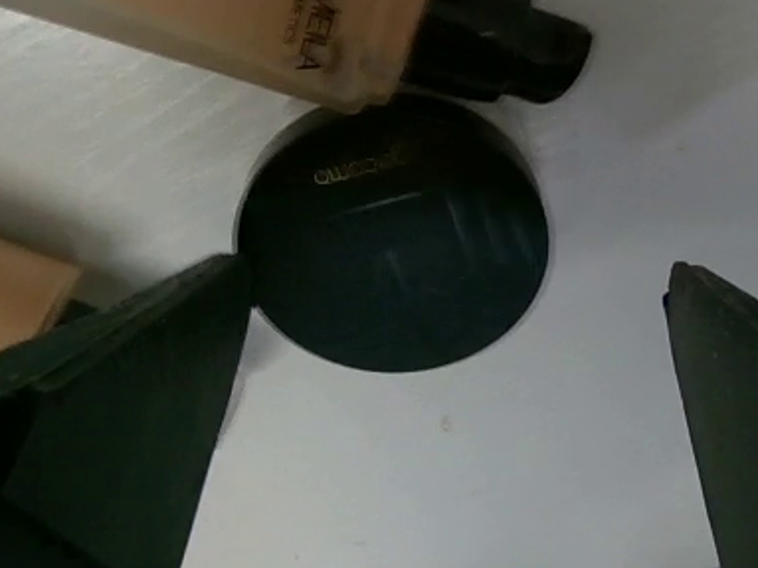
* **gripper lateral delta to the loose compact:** 1.2 cm left
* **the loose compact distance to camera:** 15.2 cm
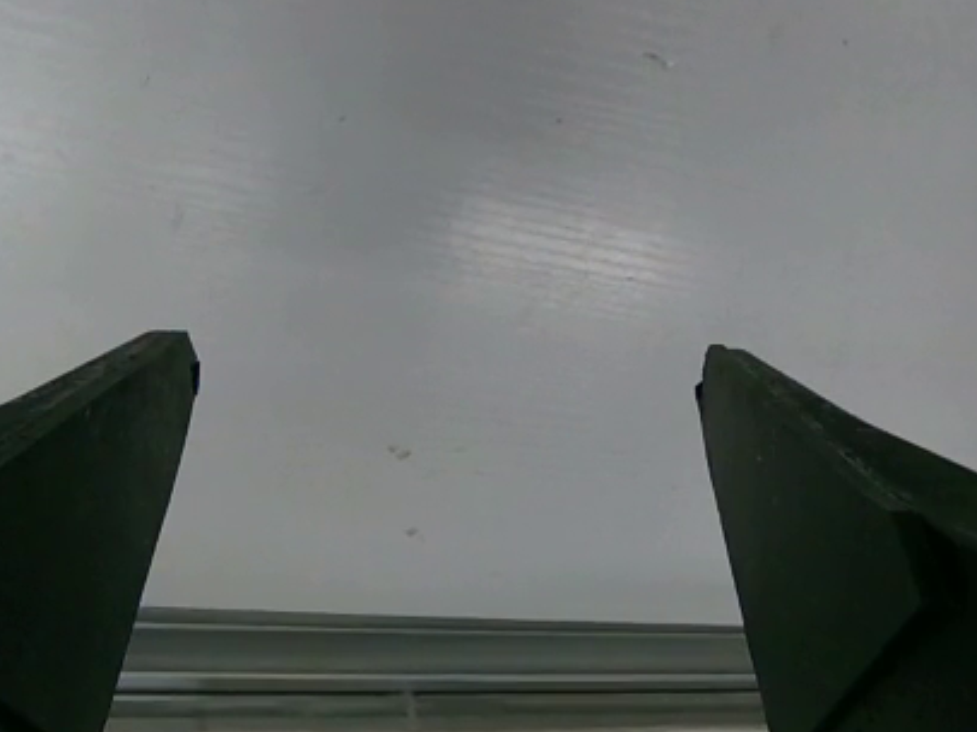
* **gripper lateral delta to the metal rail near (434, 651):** 1.3 cm left
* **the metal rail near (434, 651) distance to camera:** 39.6 cm
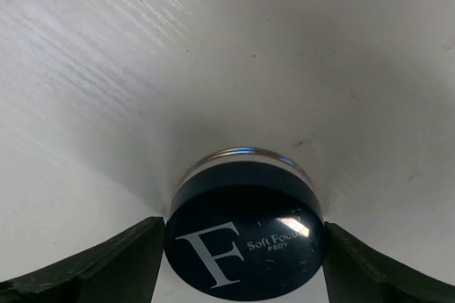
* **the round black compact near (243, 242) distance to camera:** 13.0 cm
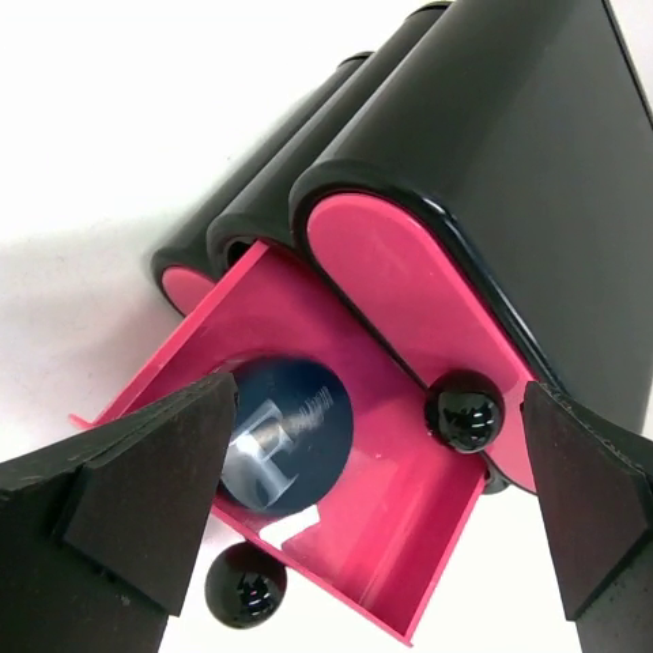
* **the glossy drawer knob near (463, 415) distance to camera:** 18.8 cm
